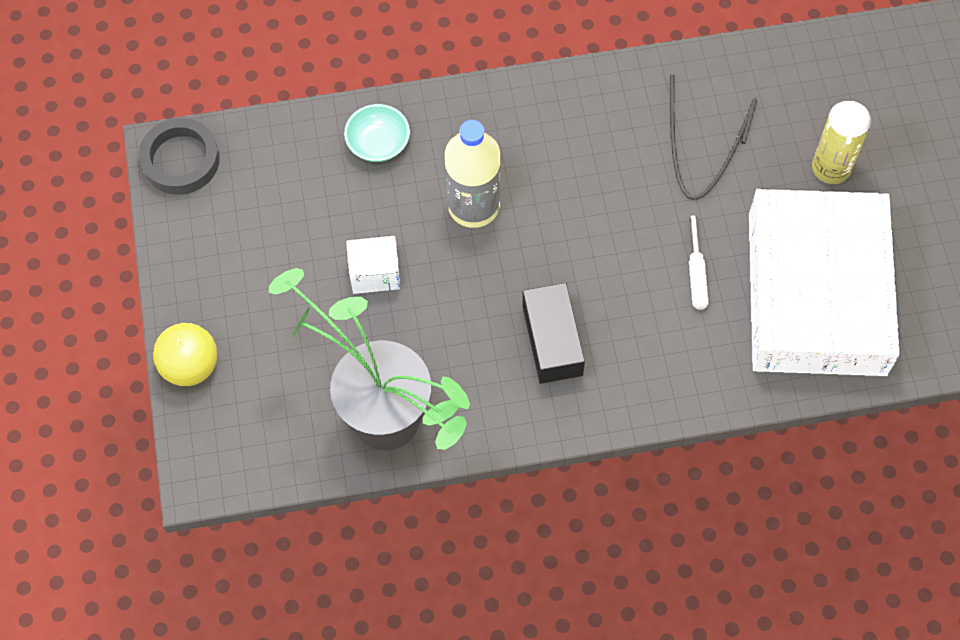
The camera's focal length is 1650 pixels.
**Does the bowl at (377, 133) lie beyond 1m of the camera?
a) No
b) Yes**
b)

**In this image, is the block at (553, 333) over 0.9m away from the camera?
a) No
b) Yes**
b)

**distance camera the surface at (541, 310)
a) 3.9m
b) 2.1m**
b)

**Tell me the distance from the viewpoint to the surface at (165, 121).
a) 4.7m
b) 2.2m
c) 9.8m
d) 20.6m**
b)

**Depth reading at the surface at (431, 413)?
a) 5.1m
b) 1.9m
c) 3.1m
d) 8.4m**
b)

